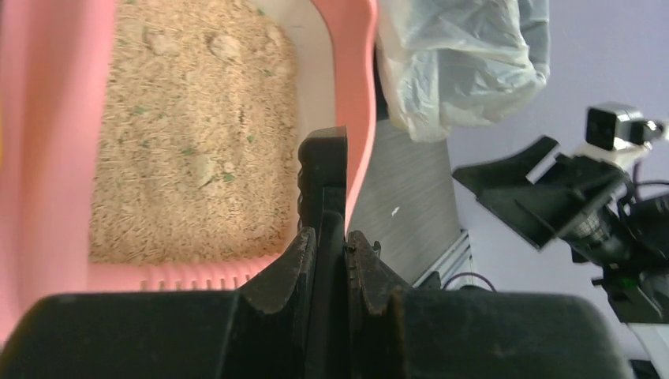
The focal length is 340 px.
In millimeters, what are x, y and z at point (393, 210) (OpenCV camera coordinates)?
(108, 34, 627)

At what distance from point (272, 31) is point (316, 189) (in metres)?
0.284

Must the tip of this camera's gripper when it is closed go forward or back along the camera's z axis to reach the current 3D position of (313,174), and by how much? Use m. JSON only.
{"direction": "forward", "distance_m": 0.029}

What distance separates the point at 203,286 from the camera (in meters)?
0.259

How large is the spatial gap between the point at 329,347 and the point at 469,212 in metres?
0.863

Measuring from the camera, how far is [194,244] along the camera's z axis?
331mm

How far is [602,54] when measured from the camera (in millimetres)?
632

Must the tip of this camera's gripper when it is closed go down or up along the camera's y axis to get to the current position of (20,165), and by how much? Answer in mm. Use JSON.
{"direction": "up", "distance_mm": 32}

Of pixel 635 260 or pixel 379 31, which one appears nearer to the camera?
pixel 379 31

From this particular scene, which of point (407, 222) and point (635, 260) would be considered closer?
point (635, 260)

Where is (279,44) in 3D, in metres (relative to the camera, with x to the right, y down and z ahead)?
(-0.064, -0.171, 0.396)

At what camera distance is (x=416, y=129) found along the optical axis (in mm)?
385

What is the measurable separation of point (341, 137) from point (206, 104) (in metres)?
0.212

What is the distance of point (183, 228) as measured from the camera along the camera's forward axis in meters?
0.323

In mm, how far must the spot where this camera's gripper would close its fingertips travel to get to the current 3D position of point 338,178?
36

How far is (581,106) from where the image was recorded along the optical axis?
67.3 centimetres

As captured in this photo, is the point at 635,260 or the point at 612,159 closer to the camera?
the point at 612,159

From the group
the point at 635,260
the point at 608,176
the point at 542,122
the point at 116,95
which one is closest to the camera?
the point at 116,95

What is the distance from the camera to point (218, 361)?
0.109ft

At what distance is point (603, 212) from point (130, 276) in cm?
42.4

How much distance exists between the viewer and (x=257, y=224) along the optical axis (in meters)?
0.383

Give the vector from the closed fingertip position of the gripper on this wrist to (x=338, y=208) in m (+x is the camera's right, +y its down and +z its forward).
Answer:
(0.005, -0.010, 0.023)

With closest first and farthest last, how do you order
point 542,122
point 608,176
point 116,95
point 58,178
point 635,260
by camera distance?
point 58,178 → point 116,95 → point 608,176 → point 635,260 → point 542,122

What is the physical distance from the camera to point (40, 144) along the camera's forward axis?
6.79 inches

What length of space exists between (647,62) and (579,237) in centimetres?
48.0

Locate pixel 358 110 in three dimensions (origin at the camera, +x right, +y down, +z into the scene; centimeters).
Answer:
(2.4, -8.2, 34.5)

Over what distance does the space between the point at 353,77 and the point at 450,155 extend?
0.578 m
